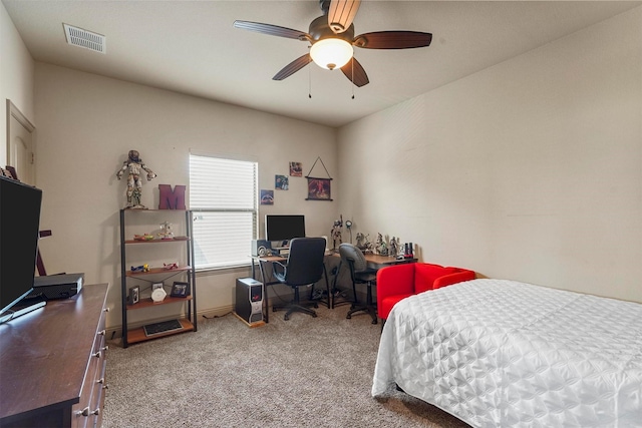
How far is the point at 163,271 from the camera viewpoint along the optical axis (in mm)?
3172

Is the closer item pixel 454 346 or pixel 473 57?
pixel 454 346

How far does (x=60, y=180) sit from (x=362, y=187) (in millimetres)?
3514

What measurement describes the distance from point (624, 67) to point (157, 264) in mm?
4497

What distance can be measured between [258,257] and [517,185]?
2895 millimetres

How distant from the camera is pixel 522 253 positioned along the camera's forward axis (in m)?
2.71

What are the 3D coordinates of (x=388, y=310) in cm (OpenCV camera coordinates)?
(64, 92, 285)

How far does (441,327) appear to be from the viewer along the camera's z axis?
178 centimetres

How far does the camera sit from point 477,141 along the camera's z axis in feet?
10.1

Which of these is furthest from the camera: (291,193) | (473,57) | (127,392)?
(291,193)

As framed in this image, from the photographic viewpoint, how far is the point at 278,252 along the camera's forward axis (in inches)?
154

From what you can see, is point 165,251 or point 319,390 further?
point 165,251

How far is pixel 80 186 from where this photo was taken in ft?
9.75

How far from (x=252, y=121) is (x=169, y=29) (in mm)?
1781

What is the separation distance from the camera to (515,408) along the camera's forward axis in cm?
144

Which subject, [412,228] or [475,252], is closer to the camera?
[475,252]

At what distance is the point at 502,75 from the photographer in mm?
2842

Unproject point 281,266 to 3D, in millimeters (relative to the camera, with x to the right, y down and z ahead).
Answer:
(-500, 659, 3783)

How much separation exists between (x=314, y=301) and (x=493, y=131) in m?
3.00

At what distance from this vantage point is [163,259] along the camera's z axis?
3383 mm

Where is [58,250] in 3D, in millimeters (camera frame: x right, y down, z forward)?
(-2510, 346, 2867)

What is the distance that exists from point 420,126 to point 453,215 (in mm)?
1139

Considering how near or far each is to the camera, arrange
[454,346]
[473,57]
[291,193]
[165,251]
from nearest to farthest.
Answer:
1. [454,346]
2. [473,57]
3. [165,251]
4. [291,193]
